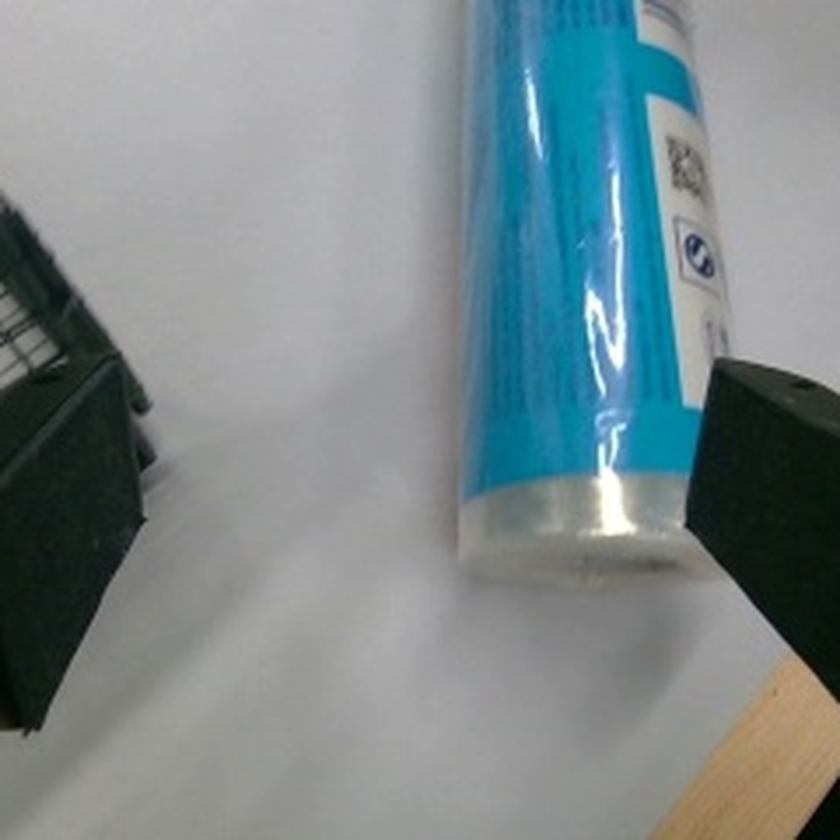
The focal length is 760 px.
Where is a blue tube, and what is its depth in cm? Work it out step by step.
Location: (586, 281)
Endpoints: (467, 289), (725, 293)
Size in the image = √((725 − 467)² + (293 − 289)²) = 258 px
Actual size ≈ 5.4 cm
Distance = focal length × actual size ÷ size in the image = 760 × 5.4 ÷ 258 = 15.9 cm
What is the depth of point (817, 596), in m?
0.083
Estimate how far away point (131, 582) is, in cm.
18.4
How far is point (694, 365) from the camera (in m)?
0.147
